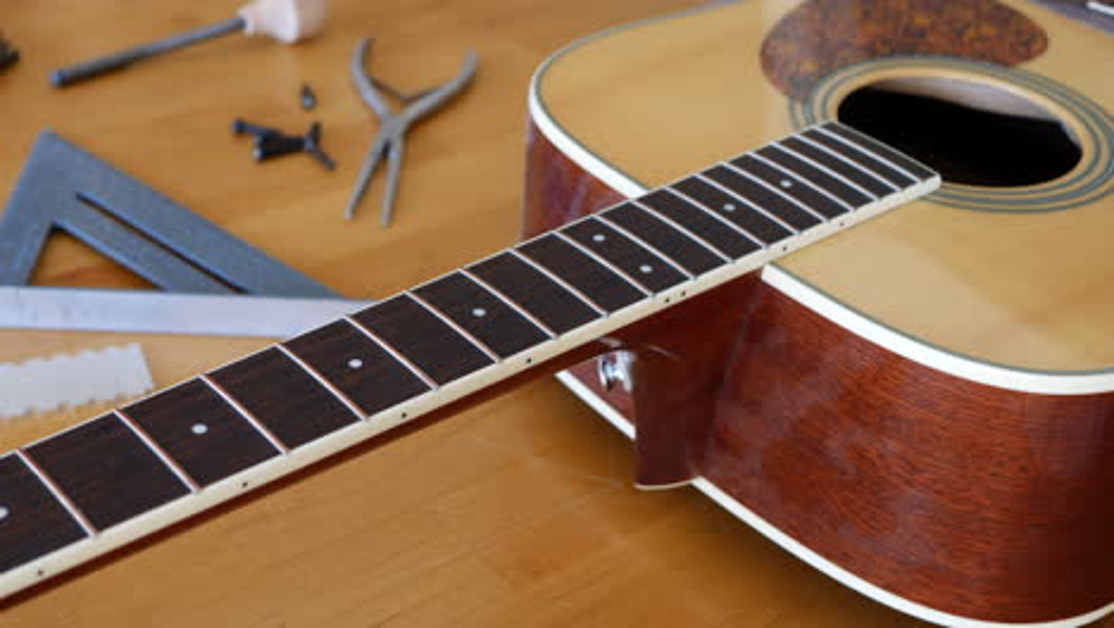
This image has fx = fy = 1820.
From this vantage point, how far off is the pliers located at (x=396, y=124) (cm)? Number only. 87
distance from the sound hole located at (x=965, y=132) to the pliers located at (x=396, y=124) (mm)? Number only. 266
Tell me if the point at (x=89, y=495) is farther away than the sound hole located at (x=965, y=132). no
